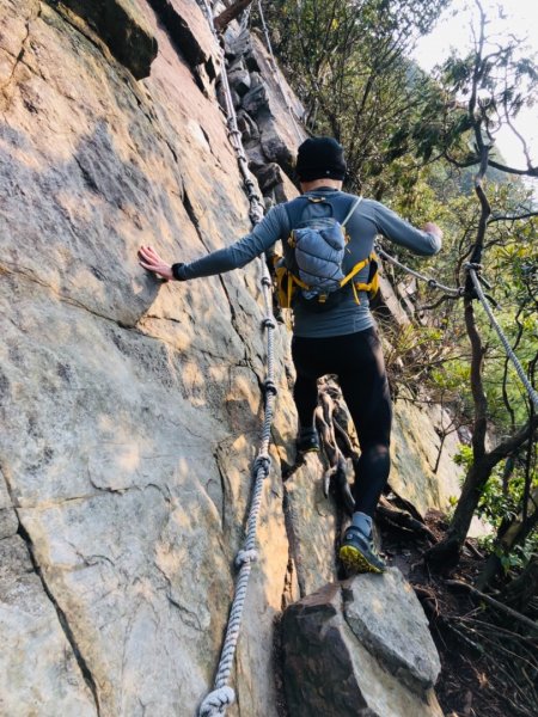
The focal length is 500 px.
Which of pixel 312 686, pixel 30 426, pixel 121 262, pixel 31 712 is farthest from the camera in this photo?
pixel 121 262

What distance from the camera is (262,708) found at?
6.59 ft

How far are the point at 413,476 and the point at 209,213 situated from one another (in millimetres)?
3604

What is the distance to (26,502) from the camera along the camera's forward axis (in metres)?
1.57

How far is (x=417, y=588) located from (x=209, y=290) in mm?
2572

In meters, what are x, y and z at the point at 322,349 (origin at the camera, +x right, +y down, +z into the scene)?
(0.30, -0.05, 2.86)

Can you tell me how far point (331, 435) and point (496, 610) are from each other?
1679 millimetres

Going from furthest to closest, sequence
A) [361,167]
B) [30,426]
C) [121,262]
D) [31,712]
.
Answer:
[361,167] > [121,262] > [30,426] > [31,712]

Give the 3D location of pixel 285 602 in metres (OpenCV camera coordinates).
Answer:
(0.08, 1.22, 2.49)

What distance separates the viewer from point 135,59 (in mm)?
3674

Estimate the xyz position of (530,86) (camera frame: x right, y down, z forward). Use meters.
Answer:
(2.48, -2.59, 4.75)

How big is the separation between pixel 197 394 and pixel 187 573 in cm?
100

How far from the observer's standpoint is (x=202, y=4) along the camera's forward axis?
837 centimetres

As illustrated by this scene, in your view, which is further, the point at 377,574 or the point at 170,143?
the point at 170,143

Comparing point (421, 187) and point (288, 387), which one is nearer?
point (288, 387)

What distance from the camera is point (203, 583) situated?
2.03m

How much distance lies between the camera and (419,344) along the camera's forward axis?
729 cm

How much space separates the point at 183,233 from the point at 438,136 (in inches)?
152

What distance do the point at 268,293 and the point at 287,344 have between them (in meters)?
0.50

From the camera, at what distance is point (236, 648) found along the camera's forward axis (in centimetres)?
202

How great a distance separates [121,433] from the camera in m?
2.05

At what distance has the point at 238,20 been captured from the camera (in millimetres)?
11086

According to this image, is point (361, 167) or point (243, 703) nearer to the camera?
point (243, 703)
